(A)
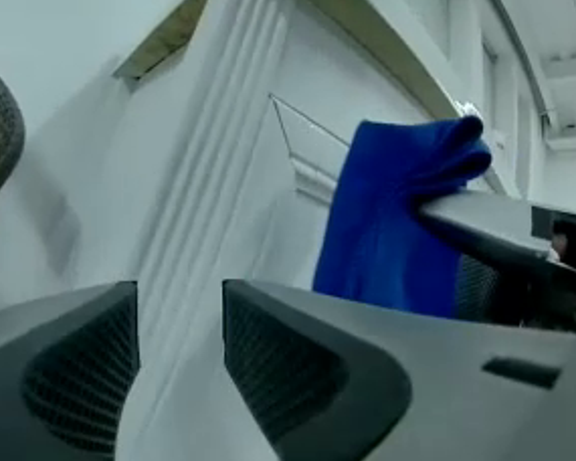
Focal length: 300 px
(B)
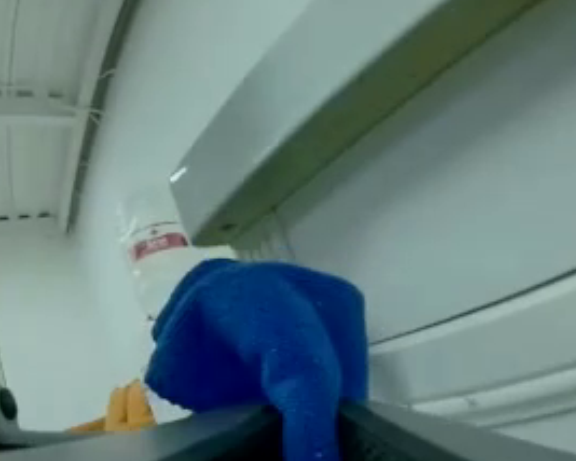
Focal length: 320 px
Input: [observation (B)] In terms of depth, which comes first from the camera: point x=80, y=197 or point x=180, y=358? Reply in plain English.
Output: Comparing how far point x=80, y=197 and point x=180, y=358 are from the camera, the nearer is point x=180, y=358.
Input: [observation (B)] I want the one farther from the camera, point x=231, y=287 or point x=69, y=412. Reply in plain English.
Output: Of point x=231, y=287 and point x=69, y=412, the one farther from the camera is point x=69, y=412.
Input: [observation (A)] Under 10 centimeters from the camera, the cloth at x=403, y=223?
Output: Nope
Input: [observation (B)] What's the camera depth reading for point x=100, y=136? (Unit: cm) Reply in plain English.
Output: The distance between the camera and point x=100, y=136 comes out to 239 centimeters.
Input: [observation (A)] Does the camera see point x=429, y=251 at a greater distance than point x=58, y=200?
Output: Nope
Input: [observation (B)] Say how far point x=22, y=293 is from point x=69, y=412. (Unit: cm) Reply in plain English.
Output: Point x=22, y=293 and point x=69, y=412 are 134 centimeters apart.
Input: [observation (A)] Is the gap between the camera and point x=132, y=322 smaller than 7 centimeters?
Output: Nope
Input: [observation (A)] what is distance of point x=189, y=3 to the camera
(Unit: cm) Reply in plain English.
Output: In camera coordinates, point x=189, y=3 has a depth of 22 centimeters.
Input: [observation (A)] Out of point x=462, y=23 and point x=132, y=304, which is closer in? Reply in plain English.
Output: In the depth comparison of point x=462, y=23 and point x=132, y=304, the closer one is point x=132, y=304.
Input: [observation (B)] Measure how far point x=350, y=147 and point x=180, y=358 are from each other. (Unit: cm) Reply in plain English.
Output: The 3D distance between point x=350, y=147 and point x=180, y=358 comes to 12 centimeters.
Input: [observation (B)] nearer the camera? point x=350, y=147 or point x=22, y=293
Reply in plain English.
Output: Between point x=350, y=147 and point x=22, y=293, the one closer to the camera is point x=350, y=147.
